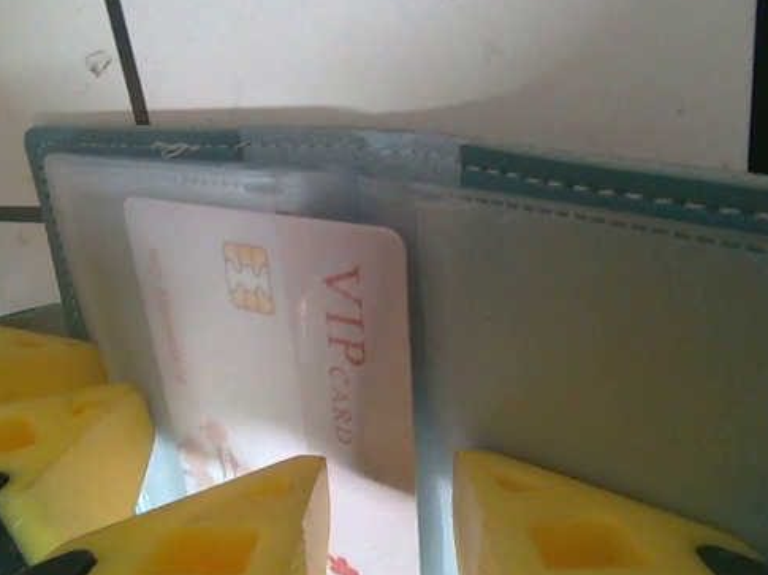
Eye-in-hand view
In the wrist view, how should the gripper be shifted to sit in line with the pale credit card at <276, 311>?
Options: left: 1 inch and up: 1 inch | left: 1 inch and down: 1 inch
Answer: left: 1 inch and up: 1 inch
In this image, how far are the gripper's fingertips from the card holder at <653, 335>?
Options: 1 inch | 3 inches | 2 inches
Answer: 2 inches
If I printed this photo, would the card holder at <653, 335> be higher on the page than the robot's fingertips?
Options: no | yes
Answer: yes
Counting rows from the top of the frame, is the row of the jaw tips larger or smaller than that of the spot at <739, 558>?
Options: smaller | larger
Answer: smaller
